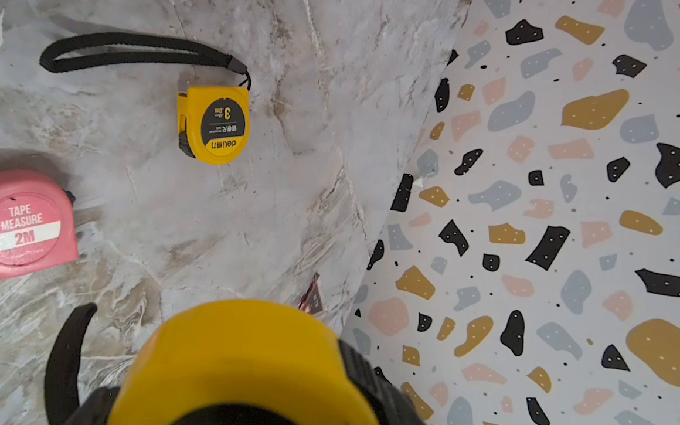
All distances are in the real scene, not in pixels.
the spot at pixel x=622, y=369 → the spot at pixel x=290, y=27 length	0.493 m
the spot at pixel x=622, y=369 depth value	0.524 m
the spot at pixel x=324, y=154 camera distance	0.418 m
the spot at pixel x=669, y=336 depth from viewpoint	0.508 m
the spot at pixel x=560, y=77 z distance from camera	0.555 m
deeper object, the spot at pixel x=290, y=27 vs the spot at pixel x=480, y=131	the spot at pixel x=480, y=131
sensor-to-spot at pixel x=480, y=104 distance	0.597 m
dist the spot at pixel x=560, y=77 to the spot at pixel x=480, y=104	0.089 m
